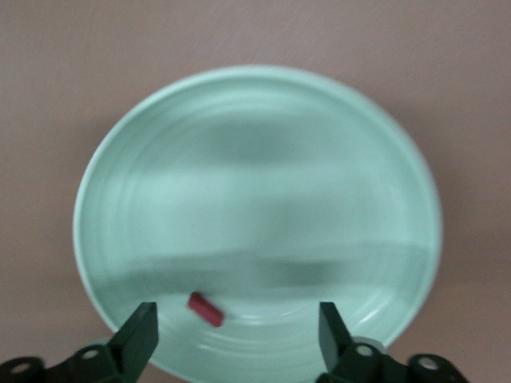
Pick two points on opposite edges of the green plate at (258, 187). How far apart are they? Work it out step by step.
Actual size ≈ 19.5 cm
Opposite edges: (73, 224), (440, 224)
Size in the image = 440 - 73 = 367 px
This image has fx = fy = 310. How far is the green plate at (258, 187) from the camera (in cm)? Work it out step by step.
Depth = focal length * actual size / size in the image = 310 * 19.5 / 367 = 16.5 cm
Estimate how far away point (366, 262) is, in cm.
18.8
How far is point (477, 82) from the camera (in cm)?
16.1
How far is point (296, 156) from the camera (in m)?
0.169
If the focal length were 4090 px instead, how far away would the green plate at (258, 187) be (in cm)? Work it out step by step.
Depth = focal length * actual size / size in the image = 4090 * 19.5 / 367 = 217.3 cm
